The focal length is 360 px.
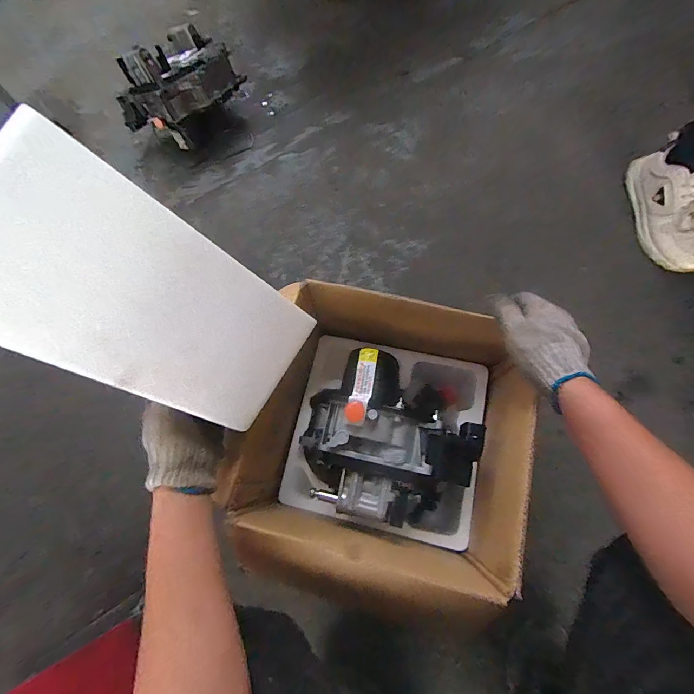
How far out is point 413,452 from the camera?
18.13 inches

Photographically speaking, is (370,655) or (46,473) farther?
(46,473)

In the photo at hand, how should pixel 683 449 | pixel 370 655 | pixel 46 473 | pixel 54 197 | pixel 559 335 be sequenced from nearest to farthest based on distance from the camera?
pixel 54 197 → pixel 559 335 → pixel 370 655 → pixel 683 449 → pixel 46 473

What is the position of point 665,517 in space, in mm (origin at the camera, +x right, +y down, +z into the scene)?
(264, 142, 297)

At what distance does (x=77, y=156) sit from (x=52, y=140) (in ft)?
0.046

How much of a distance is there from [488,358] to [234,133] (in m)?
0.902

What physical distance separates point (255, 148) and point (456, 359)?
79.6cm

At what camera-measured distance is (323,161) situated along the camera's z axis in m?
0.919

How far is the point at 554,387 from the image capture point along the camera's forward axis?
37.2 cm

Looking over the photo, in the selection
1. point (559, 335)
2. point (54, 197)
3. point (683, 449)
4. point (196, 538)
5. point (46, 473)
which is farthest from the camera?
point (46, 473)

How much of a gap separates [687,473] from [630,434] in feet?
0.159

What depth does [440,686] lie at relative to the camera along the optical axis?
0.565 m

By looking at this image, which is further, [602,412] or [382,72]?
[382,72]

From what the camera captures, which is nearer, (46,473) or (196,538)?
(196,538)

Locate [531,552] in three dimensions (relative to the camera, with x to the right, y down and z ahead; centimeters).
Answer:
(31.1, 34.8, 60.4)

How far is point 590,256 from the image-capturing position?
761mm

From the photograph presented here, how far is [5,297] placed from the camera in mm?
239

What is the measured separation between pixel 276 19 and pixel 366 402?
1315 mm

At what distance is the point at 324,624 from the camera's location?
0.577 meters

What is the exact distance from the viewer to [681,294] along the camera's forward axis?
0.751 m

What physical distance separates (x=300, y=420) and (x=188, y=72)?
860 mm

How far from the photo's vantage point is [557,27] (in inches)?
39.89

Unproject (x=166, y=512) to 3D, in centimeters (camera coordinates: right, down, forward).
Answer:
(-16.8, 15.3, 33.2)
